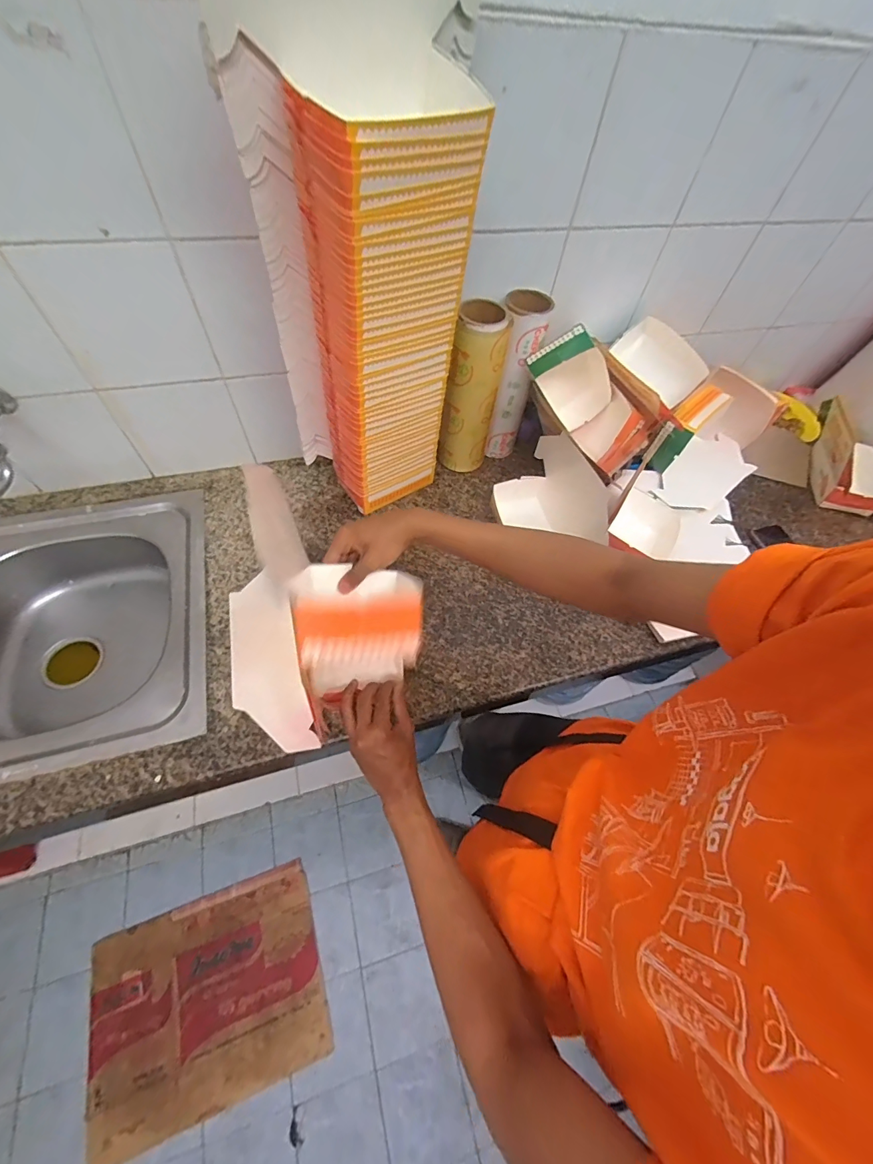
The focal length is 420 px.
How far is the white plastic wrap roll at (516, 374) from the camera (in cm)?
85.2
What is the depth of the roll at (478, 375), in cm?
81.2
